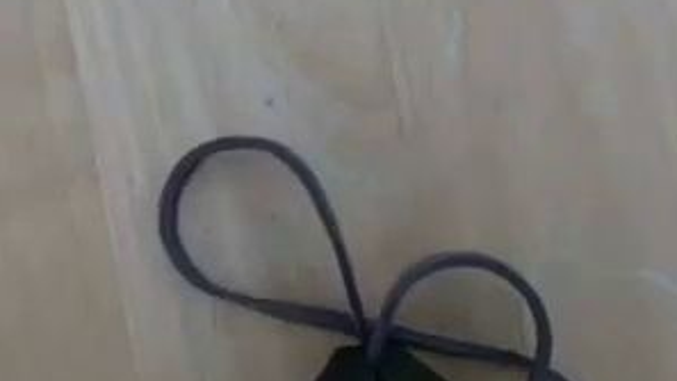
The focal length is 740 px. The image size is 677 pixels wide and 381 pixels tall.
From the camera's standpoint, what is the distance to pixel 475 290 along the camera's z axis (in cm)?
10.6

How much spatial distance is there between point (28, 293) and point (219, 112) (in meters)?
0.04

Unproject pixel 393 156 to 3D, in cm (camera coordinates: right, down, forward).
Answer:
(0.8, -0.5, 10.7)

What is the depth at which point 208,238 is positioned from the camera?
0.349 feet

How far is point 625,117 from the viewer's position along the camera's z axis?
107 millimetres

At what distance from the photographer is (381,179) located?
107 mm

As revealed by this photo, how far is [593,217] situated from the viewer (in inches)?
4.20

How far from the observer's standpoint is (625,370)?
106 millimetres

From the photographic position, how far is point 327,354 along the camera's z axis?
0.11m

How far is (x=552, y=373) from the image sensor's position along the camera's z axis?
0.11 metres

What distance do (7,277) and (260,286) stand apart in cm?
3.8

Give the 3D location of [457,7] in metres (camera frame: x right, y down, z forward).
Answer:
(0.017, -0.026, 0.107)

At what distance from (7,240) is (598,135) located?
3.41 inches

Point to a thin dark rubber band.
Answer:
(345,290)

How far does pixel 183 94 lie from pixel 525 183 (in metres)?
0.05
